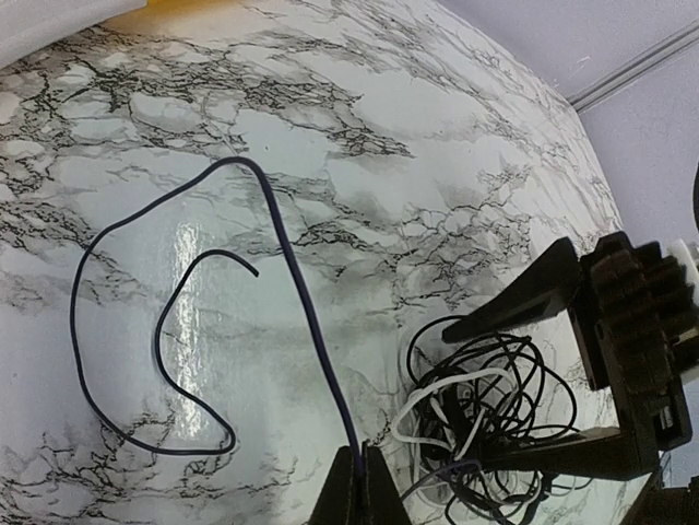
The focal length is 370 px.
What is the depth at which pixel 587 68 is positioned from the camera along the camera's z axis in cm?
57.3

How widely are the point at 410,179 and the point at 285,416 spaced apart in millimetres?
167

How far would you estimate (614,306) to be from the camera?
0.424ft

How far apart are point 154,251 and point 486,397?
19.7 cm

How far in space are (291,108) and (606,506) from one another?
1.539 feet

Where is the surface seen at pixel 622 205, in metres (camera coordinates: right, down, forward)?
(0.527, -0.128, 0.593)

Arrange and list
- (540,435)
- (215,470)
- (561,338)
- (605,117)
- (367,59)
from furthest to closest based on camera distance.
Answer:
(605,117)
(561,338)
(367,59)
(540,435)
(215,470)

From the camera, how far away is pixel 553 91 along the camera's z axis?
0.580m

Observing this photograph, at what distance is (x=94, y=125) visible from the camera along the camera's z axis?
0.135 metres

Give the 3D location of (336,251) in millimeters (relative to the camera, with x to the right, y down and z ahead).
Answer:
(-10, -10, 189)

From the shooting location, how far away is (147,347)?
0.412 feet

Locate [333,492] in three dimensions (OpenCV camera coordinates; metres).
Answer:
(-0.005, 0.047, 0.068)

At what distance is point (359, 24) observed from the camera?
279mm

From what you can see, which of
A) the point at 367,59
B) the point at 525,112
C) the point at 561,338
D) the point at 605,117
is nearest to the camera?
the point at 367,59

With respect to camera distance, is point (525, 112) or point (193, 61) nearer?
point (193, 61)

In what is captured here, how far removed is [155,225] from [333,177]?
0.102 m

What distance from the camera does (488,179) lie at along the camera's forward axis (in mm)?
301

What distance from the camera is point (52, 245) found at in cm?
11.4

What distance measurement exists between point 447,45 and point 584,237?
0.287m

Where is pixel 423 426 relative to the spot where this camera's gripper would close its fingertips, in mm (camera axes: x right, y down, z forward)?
(34, 29, 89)

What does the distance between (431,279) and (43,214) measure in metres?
0.207

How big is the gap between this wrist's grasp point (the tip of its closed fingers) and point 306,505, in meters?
0.070

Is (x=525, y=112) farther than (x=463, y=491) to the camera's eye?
Yes

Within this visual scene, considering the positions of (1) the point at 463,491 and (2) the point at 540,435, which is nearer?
(1) the point at 463,491

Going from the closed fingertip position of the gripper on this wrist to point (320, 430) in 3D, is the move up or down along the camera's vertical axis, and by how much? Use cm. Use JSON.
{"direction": "down", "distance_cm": 1.8}

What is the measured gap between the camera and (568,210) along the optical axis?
0.394 meters

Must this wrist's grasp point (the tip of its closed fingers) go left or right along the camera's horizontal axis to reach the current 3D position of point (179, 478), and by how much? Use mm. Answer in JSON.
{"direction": "left", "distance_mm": 69}
